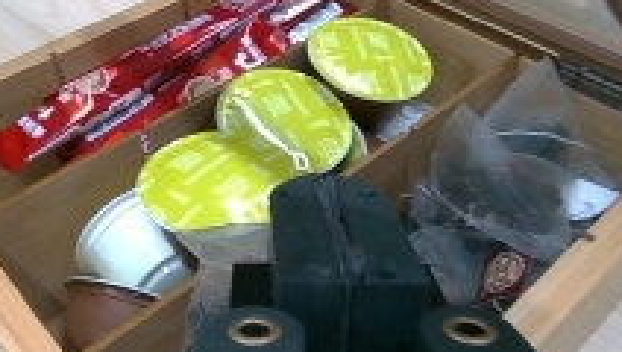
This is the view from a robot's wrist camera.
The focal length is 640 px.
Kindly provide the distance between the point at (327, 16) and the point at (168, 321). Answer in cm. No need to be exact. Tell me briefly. The straight-line distance between the point at (327, 16) and the point at (168, 321) is 17 centimetres.
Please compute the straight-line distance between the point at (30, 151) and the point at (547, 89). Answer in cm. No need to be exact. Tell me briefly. The real-world distance between the point at (30, 151) and the point at (547, 89) is approximately 19 centimetres.
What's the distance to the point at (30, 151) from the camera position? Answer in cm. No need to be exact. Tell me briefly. Looking through the camera, the point at (30, 151) is about 23 centimetres away.
